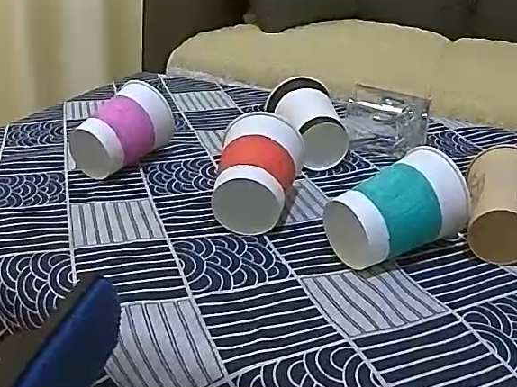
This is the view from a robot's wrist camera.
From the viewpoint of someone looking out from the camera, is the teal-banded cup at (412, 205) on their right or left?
right
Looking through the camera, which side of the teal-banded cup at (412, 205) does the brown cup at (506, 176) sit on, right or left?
right
